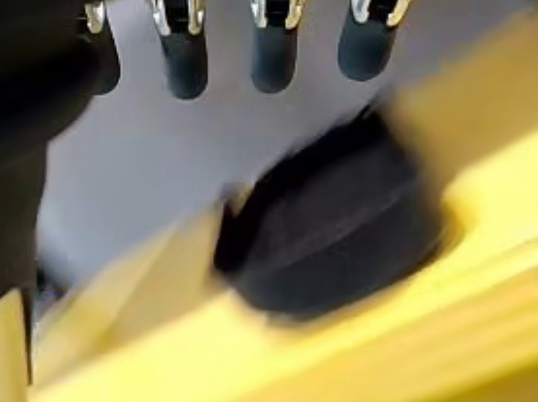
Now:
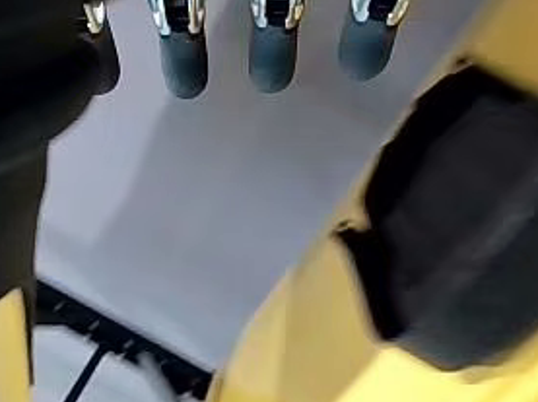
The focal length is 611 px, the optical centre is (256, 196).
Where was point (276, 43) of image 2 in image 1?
on the gripper
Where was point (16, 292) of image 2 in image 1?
on the gripper
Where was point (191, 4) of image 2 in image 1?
on the gripper
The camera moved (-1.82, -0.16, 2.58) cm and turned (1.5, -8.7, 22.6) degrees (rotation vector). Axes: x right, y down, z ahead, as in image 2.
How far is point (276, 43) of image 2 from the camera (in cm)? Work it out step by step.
Match in image 1: it moves with the camera, so can't triangulate
Depth by eye ≈ 18.7 cm
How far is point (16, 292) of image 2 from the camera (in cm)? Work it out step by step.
Match in image 1: it moves with the camera, so can't triangulate
Depth by eye ≈ 7.2 cm
